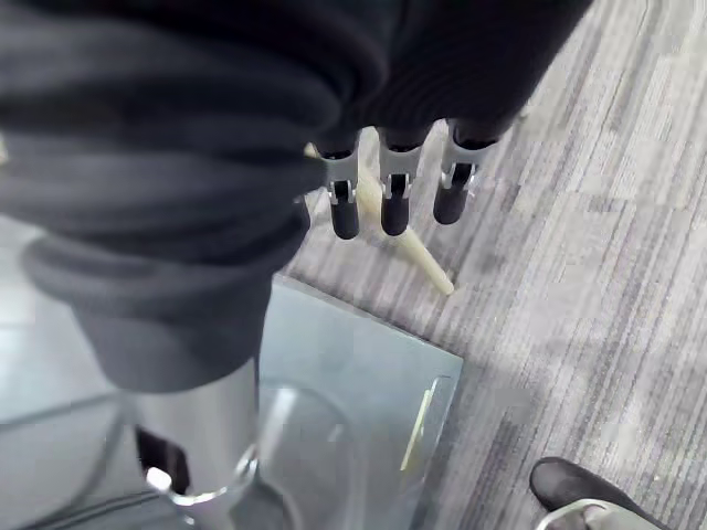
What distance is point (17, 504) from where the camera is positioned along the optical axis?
0.523 feet

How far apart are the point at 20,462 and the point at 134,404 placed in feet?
0.514

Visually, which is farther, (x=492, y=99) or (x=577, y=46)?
(x=577, y=46)

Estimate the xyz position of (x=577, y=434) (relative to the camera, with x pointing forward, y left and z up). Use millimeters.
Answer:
(441, -303, -193)

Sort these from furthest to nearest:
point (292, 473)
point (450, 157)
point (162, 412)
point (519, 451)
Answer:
point (519, 451) > point (292, 473) > point (450, 157) > point (162, 412)

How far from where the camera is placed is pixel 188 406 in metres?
0.062

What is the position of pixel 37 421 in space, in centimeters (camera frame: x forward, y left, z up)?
(16.1, 13.9, -6.5)

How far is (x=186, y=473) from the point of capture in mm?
69

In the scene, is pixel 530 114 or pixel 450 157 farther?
pixel 530 114

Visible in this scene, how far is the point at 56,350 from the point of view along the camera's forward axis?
0.529 feet

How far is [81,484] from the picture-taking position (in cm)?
17.5

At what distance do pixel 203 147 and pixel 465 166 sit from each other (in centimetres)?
11.7

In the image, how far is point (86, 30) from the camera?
3.6 cm

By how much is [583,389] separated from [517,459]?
125 millimetres

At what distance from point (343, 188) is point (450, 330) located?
0.432 m

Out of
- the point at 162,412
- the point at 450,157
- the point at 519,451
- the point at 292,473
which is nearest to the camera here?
the point at 162,412

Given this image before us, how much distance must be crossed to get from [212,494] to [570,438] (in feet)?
1.684

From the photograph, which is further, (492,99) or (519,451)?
(519,451)

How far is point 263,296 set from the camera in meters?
0.061

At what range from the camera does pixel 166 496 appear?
3.15 inches

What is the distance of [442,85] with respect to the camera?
0.073 meters

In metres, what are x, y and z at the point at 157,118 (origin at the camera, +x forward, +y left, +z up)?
(0.042, 0.022, 0.020)

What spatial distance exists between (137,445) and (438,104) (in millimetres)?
96
